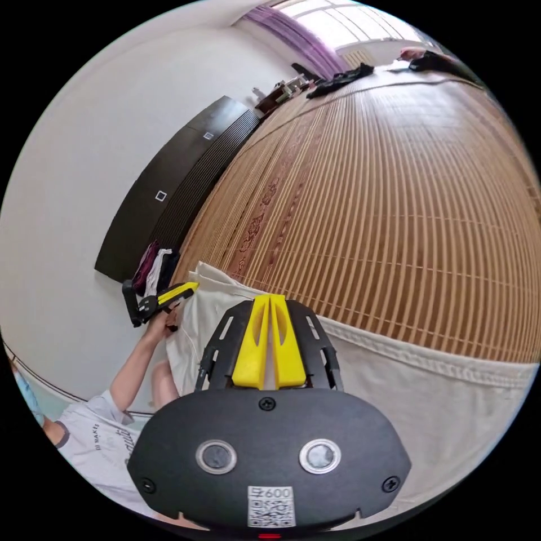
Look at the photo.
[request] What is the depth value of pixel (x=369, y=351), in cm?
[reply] 14.2 centimetres
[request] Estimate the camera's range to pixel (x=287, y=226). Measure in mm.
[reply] 321 millimetres
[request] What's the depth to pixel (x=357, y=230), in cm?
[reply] 20.4 centimetres
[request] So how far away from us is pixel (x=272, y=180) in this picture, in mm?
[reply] 447 millimetres
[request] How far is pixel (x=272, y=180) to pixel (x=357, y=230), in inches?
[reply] 14.3 inches
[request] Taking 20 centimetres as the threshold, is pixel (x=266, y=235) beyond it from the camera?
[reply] yep
